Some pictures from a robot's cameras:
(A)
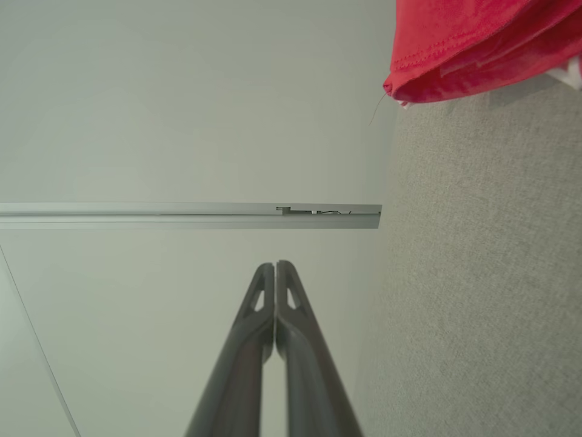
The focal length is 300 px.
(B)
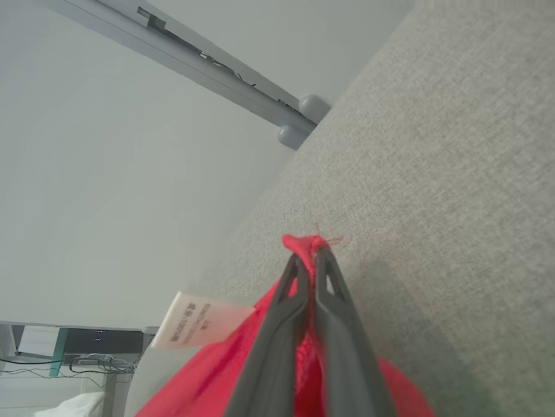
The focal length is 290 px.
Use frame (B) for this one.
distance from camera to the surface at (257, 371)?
58 millimeters.
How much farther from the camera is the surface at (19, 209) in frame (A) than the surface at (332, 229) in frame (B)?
559 millimeters.
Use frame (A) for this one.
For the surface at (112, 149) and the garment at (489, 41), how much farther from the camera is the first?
523 millimeters.
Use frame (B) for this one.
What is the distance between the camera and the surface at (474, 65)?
115 millimeters.
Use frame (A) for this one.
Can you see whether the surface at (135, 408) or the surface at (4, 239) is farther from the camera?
The surface at (135, 408).
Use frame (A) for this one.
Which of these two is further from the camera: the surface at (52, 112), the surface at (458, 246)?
The surface at (52, 112).
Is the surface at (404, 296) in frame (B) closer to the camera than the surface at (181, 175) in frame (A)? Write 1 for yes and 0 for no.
1
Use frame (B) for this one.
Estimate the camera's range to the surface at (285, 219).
209 millimeters.
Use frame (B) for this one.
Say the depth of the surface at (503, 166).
90 millimeters.
